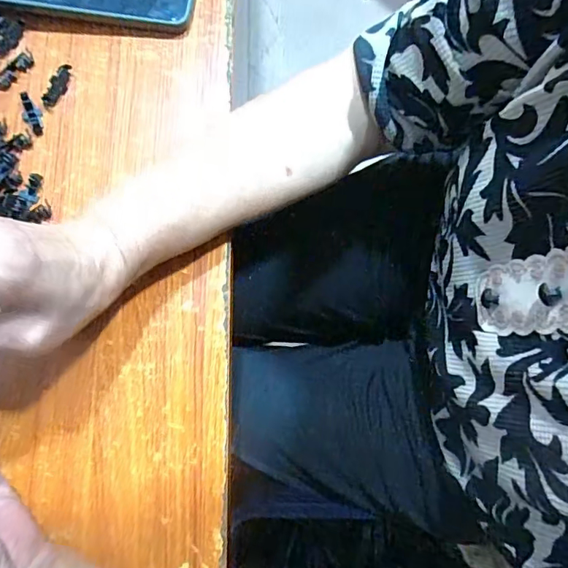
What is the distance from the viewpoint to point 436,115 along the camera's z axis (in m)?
0.295

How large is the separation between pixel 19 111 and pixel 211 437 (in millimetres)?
278

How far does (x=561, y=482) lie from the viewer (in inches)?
9.27

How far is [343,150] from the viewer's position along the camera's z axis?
323 millimetres

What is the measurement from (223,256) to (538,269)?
7.34 inches

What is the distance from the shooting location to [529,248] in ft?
0.839

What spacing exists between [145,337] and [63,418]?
0.239 ft

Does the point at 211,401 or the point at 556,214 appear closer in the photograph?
the point at 556,214

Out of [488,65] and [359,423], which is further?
[359,423]

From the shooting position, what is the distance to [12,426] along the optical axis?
0.299 m

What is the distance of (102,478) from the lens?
29.4cm

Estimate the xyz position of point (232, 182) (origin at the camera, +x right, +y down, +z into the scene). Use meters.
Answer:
(-0.034, -0.066, 0.301)

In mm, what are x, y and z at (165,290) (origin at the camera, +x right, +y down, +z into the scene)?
(-82, 4, 318)

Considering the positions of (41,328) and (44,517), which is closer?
(41,328)

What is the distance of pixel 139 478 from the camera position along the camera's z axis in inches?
11.61

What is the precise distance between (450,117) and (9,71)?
32.2cm

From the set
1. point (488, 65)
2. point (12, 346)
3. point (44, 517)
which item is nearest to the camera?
point (12, 346)

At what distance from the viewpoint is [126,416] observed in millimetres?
302

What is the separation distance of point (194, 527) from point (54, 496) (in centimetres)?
9.0

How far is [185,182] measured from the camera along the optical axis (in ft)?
0.982

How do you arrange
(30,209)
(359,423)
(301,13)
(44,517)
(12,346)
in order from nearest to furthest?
(12,346)
(44,517)
(30,209)
(359,423)
(301,13)

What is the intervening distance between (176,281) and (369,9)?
3.585ft

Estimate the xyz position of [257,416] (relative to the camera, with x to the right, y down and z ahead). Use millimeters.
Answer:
(-24, 110, 399)
